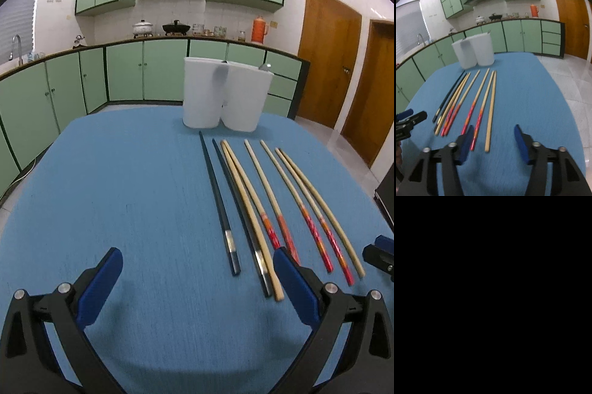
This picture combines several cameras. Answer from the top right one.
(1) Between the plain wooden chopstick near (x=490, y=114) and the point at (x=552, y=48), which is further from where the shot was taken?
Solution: the point at (x=552, y=48)
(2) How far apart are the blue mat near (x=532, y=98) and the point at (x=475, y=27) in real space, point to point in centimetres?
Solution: 213.9 centimeters
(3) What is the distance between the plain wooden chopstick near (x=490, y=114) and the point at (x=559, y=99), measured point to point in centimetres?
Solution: 14.9 centimeters
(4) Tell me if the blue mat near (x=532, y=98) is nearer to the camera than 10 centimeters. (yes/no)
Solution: no
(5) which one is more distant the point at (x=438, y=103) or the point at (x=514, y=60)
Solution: the point at (x=514, y=60)
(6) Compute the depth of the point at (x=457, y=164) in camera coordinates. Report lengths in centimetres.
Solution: 5.8 centimeters
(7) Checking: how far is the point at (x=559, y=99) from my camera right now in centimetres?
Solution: 16.3 centimeters
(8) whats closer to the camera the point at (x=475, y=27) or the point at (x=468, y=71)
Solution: the point at (x=468, y=71)
